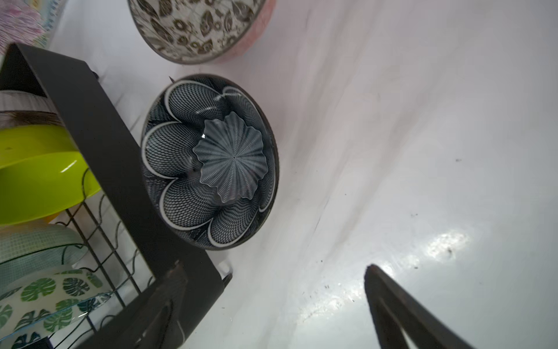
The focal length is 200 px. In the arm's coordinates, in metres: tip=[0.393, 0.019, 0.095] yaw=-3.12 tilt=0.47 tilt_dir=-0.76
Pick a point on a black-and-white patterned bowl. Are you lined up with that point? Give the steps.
Black-and-white patterned bowl: at (210, 156)
Where the gripper would land: (303, 211)
Gap right in the picture ≈ -0.085 m
Gap up in the picture ≈ 0.046 m
Picture right, in the arm's axes = (cos(yaw), sin(yaw)) = (cos(-3.12), sin(-3.12)) = (-1.000, -0.022)
Picture up, in the arm's axes = (-sin(yaw), cos(yaw)) = (0.022, -1.000)
Move = gap right × picture right + gap up × picture up = -0.085 × (-1.000, -0.022) + 0.046 × (0.022, -1.000) = (0.086, -0.044) m
New position = tip + move = (0.393, 0.019) + (0.086, -0.044) = (0.479, -0.025) m
Distance to move = √(0.086² + (-0.044)²) = 0.097 m
Lined up (within 0.02 m)? 0.097 ≥ 0.02, so no
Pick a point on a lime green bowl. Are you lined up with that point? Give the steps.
Lime green bowl: at (43, 166)
Where the gripper would land: (303, 211)
Gap right in the picture ≈ -0.270 m
Gap up in the picture ≈ 0.034 m
Picture right, in the arm's axes = (cos(yaw), sin(yaw)) = (cos(-3.12), sin(-3.12)) = (-1.000, -0.022)
Picture up, in the arm's axes = (-sin(yaw), cos(yaw)) = (0.022, -1.000)
Move = gap right × picture right + gap up × picture up = -0.270 × (-1.000, -0.022) + 0.034 × (0.022, -1.000) = (0.271, -0.028) m
New position = tip + move = (0.393, 0.019) + (0.271, -0.028) = (0.664, -0.009) m
Distance to move = √(0.271² + (-0.028)²) = 0.272 m
Lined up (within 0.02 m)? 0.272 ≥ 0.02, so no
